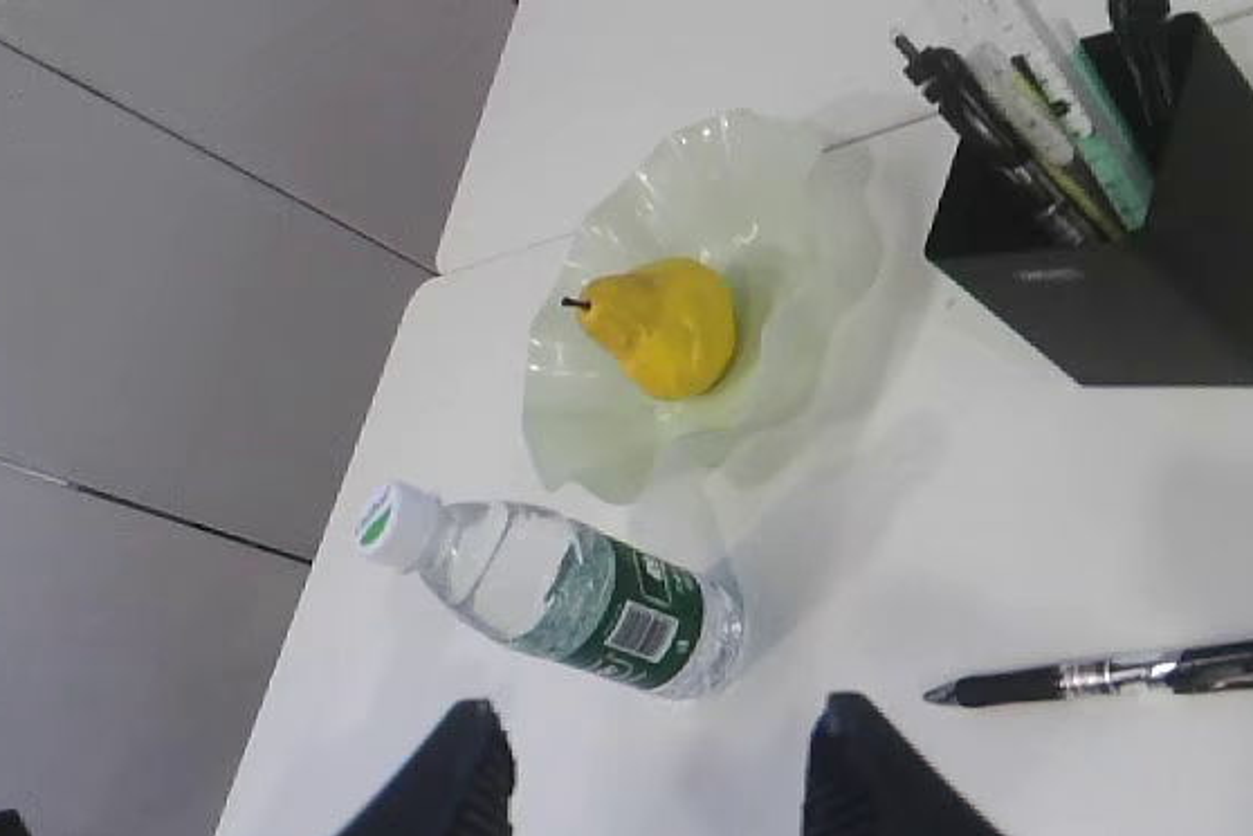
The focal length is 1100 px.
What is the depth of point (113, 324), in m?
1.23
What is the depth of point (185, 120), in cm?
128.2
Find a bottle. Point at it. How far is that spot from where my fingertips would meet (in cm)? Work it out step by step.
Where the fingertips would meet: pixel (648, 728), depth ≈ 12.1 cm
Bottle: pixel (575, 594), depth ≈ 44.1 cm
Forward = object depth − fingertip depth = 44.1 − 12.1 = 32.0 cm
Right of the fingertips ≈ -3.2 cm
Down from the fingertips ≈ 1.4 cm
Distance = √(forward² + right² + down²) = √(32.0² + (-3.2)² + 1.4²) = 32.2 cm
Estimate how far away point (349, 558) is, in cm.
85.5
